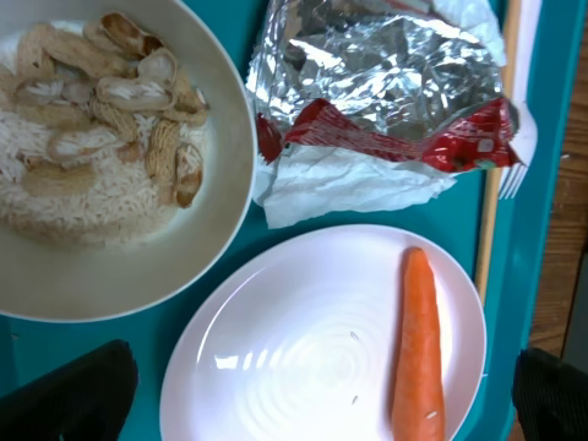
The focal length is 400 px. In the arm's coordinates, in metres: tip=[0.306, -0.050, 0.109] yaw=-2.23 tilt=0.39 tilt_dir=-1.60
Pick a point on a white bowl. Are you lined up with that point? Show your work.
White bowl: pixel (26, 279)
Going straight down, the gripper lands at: (252, 238)
Gap right in the picture ≈ -0.089 m
Gap up in the picture ≈ -0.002 m
Picture right, in the arm's axes = (cos(yaw), sin(yaw)) = (cos(-2.23), sin(-2.23)) = (-0.612, -0.790)
Picture up, in the arm's axes = (-sin(yaw), cos(yaw)) = (0.790, -0.612)
Move = gap right × picture right + gap up × picture up = -0.089 × (-0.612, -0.790) + (-0.002) × (0.790, -0.612) = (0.053, 0.072) m
Goal = tip + move = (0.306, -0.050) + (0.053, 0.072) = (0.359, 0.022) m
Distance to move = √(0.053² + 0.072²) = 0.089 m
Lined up (within 0.02 m)? 0.089 ≥ 0.02, so no
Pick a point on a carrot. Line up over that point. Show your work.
Carrot: pixel (418, 397)
Going straight down, the gripper lands at: (252, 238)
Gap right in the picture ≈ 0.090 m
Gap up in the picture ≈ -0.098 m
Picture right, in the arm's axes = (cos(yaw), sin(yaw)) = (cos(-2.23), sin(-2.23)) = (-0.612, -0.790)
Picture up, in the arm's axes = (-sin(yaw), cos(yaw)) = (0.790, -0.612)
Move = gap right × picture right + gap up × picture up = 0.090 × (-0.612, -0.790) + (-0.098) × (0.790, -0.612) = (-0.133, -0.011) m
Goal = tip + move = (0.306, -0.050) + (-0.133, -0.011) = (0.173, -0.061) m
Distance to move = √((-0.133)² + (-0.011)²) = 0.133 m
Lined up already (within 0.02 m)? 0.133 ≥ 0.02, so no
